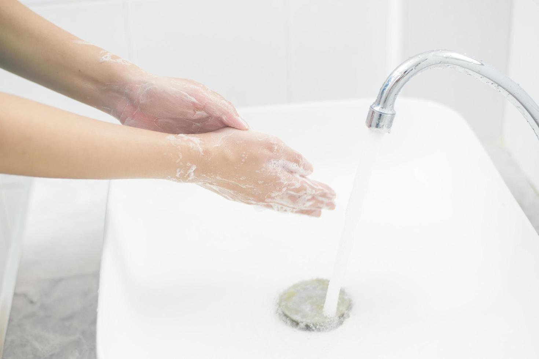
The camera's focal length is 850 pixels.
- open gripper how much for the metal drain cover? [centimeters]
- 6.5cm
- Please tell me the depth of the metal drain cover as seen from the camera. [centimeters]
- 77.5cm
